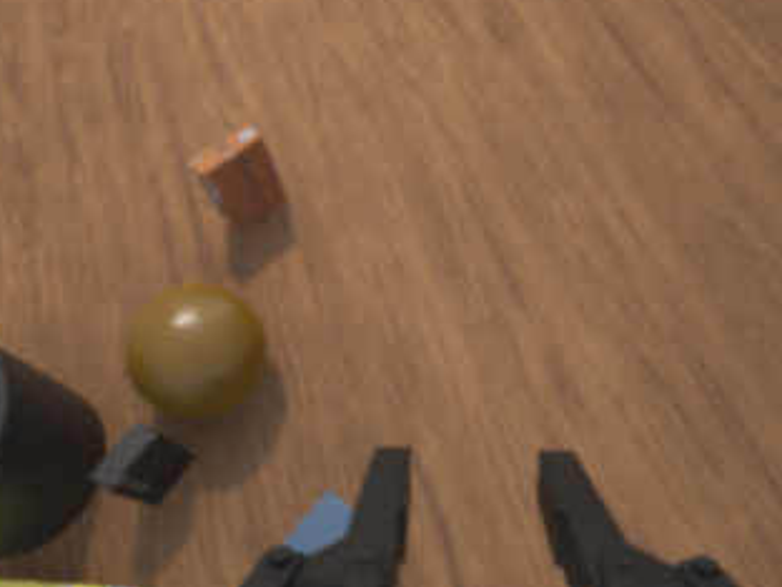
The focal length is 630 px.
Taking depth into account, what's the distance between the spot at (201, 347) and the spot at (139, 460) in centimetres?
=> 6
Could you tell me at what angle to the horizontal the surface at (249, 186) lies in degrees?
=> 90
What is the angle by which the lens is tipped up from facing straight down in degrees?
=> 26
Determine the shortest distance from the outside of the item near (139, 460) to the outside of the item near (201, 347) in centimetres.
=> 1
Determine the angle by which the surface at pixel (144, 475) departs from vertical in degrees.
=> 0
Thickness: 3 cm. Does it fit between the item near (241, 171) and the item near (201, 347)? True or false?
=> True.
